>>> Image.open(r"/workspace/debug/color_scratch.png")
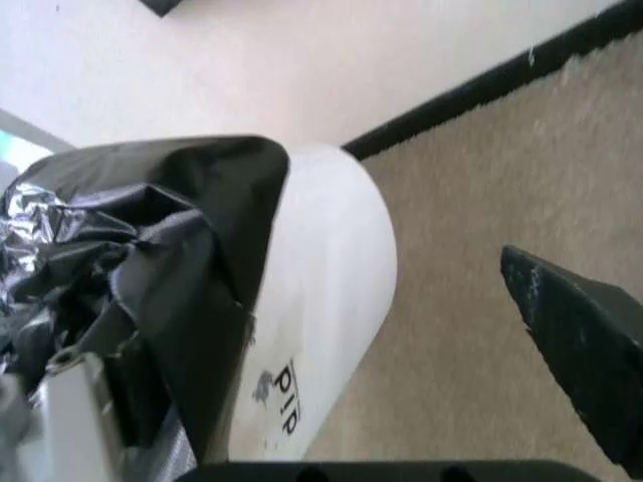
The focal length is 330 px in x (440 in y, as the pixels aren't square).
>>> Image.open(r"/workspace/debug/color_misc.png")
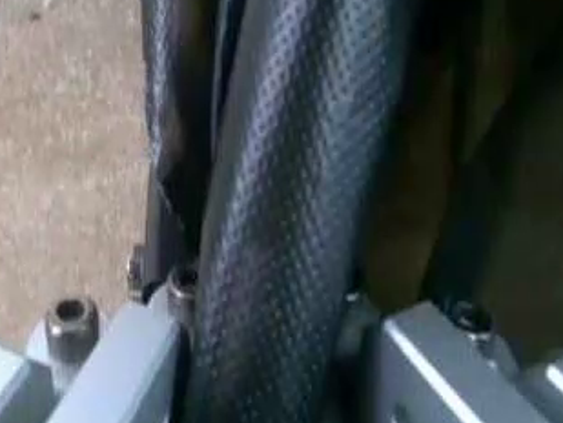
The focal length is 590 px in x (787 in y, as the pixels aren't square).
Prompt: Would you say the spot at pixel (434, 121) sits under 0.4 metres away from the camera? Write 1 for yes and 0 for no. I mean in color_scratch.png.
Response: 0

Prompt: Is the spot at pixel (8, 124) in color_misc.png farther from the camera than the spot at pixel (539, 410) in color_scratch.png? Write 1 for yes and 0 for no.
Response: 1

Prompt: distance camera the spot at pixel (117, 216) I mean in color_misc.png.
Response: Roughly 0.499 metres.

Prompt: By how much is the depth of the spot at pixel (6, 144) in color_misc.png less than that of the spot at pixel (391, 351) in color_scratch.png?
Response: 0.084 metres.

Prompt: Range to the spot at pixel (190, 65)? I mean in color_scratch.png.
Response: Roughly 0.518 metres.

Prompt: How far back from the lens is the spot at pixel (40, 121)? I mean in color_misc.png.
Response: Roughly 0.498 metres.

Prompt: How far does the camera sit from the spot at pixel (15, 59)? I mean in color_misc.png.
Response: Roughly 0.503 metres.

